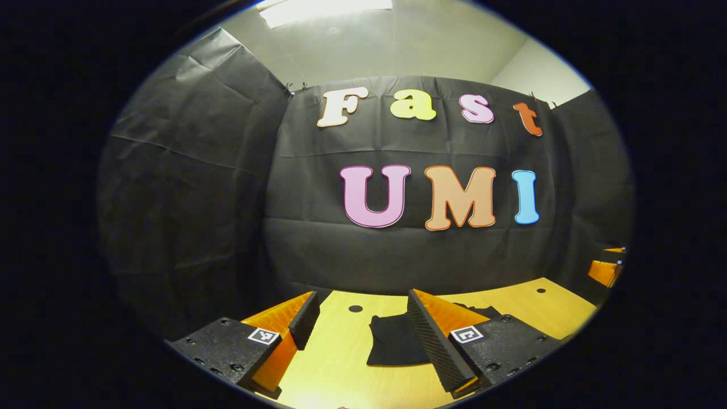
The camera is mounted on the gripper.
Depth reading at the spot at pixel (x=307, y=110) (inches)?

26.0 inches.

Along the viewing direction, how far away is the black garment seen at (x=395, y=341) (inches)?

10.5 inches.

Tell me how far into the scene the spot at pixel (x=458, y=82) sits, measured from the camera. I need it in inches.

20.3 inches.

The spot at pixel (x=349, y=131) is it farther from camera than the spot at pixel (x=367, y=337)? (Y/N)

Y.

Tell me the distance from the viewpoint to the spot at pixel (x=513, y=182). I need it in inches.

17.9 inches.

